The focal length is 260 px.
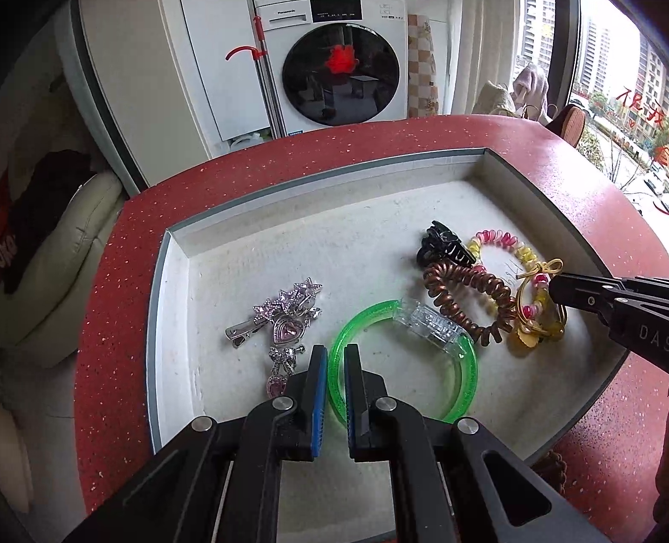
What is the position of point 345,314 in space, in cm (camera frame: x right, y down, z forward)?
(0.6, 2.5, 15.0)

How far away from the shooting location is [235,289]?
170 millimetres

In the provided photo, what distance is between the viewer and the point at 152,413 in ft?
0.300

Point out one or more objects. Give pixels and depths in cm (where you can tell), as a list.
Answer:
- cushioned seat (66,249)
- thin yellow cord hair tie (519,300)
- green bangle (467,377)
- white tray (155,318): 12.8 cm
- brown spiral tie (462,283)

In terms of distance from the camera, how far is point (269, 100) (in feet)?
2.433

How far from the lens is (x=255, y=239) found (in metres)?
0.196

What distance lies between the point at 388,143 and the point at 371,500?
32.6 cm

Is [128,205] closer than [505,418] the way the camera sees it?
No

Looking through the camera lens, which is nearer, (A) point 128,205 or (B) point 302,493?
(B) point 302,493

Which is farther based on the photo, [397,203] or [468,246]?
[397,203]

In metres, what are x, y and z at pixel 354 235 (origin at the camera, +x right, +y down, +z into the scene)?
(0.014, -0.026, 0.187)

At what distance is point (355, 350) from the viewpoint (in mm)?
114

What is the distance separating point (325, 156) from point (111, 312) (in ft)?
0.894

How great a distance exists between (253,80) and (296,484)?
3.835 feet

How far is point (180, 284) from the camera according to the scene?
16.9 cm

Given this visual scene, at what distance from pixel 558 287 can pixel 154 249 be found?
0.338 metres

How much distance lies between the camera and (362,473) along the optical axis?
0.097 meters

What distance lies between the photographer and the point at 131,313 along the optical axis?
0.174 meters
